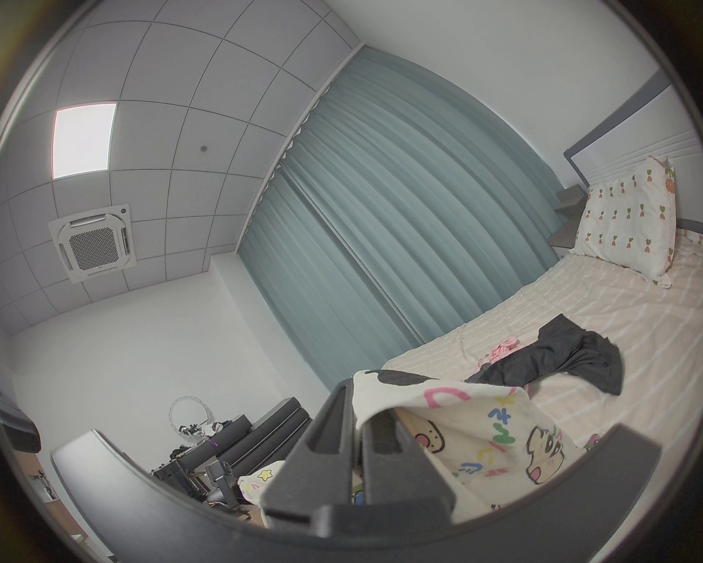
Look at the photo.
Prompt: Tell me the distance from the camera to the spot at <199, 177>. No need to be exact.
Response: About 1.5 m.

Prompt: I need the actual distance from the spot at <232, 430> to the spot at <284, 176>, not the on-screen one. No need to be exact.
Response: About 2.9 m.

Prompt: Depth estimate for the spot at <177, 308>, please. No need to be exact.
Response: About 2.1 m.

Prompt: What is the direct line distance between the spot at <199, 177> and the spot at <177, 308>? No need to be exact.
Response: About 1.8 m.

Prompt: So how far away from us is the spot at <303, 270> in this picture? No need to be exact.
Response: About 2.2 m.

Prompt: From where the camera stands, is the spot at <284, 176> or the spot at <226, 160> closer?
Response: The spot at <226, 160>.

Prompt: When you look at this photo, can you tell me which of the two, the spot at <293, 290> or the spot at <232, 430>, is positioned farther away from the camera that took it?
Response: The spot at <293, 290>.

